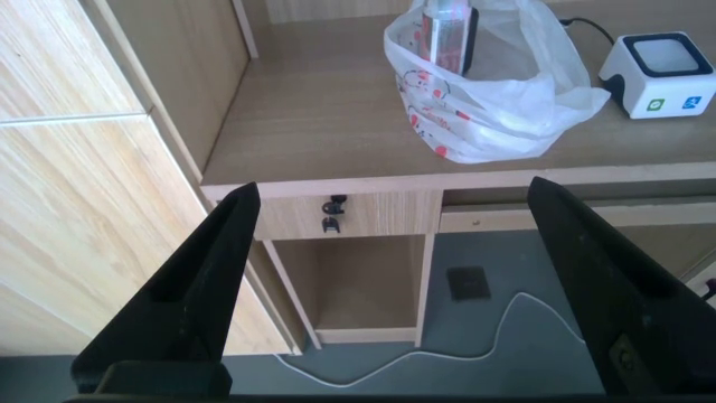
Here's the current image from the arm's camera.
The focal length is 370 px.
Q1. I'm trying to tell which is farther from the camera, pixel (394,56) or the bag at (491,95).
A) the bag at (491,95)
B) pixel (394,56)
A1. B) pixel (394,56)

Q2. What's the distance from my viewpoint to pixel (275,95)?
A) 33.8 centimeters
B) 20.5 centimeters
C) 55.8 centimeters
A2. C) 55.8 centimeters

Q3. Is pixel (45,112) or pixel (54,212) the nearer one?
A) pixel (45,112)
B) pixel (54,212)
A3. A) pixel (45,112)

